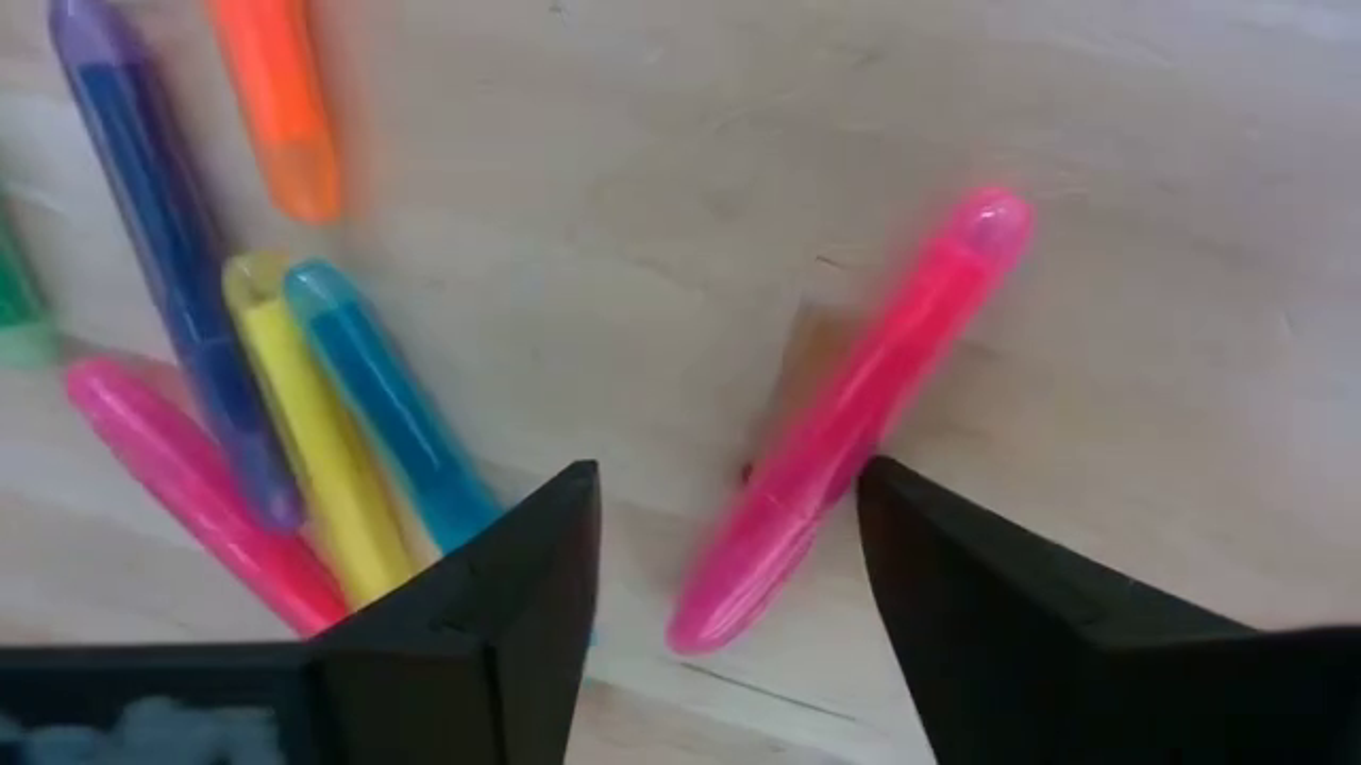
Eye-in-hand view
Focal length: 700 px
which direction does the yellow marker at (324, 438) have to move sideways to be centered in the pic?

Right

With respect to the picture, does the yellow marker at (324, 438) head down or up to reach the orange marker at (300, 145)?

Up

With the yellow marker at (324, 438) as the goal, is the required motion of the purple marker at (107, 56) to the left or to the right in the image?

Right

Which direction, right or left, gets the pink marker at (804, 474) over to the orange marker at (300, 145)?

Left

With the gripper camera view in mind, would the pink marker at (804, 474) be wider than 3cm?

No

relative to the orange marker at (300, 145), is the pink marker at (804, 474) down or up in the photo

Down

